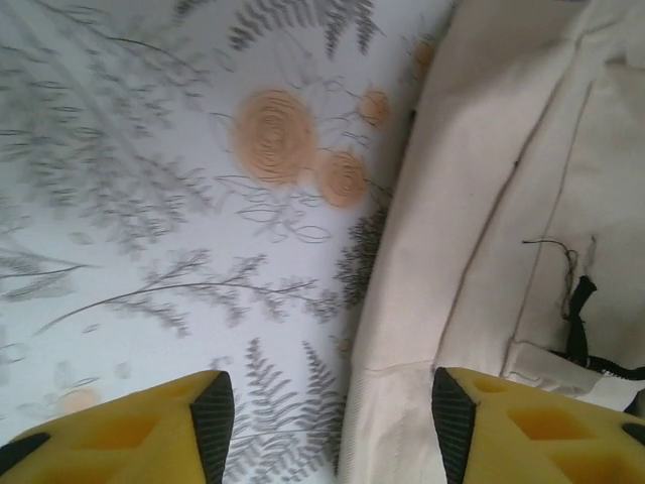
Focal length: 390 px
Camera-to-point at (563, 462) range? In mm, please. A rough figure will do.
57 mm.
Tell me which of the point at (337, 31) and the point at (191, 430) sits nearer to the lens.
The point at (191, 430).
Using depth, how far is the point at (301, 120) from the point at (412, 230)? In mm, please. A rough figure will do.
69 mm.
What depth would a depth sensor at the camera report for the point at (586, 290)? In mm, please. A rough figure will do.
198 mm.
Compare the point at (412, 230) with the point at (599, 332): which one is closer to the camera?
The point at (412, 230).
